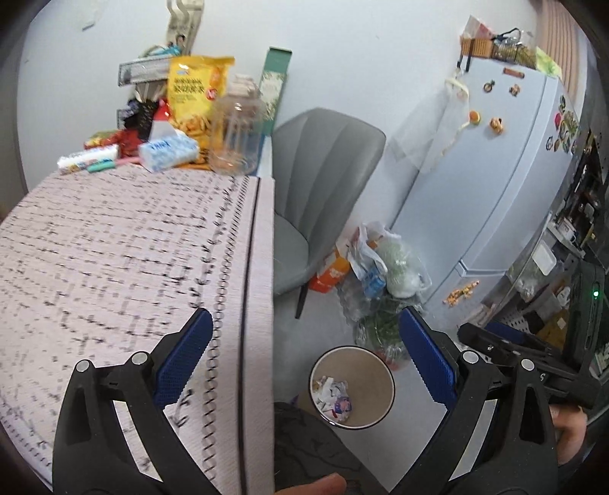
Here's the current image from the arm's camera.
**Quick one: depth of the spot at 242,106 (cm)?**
41.7 cm

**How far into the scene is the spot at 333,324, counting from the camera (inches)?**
44.7 in

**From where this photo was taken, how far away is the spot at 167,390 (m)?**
0.061 m

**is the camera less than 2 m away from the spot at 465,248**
Yes

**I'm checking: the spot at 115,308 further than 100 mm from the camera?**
Yes

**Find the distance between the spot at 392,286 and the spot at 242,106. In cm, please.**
86.1 cm

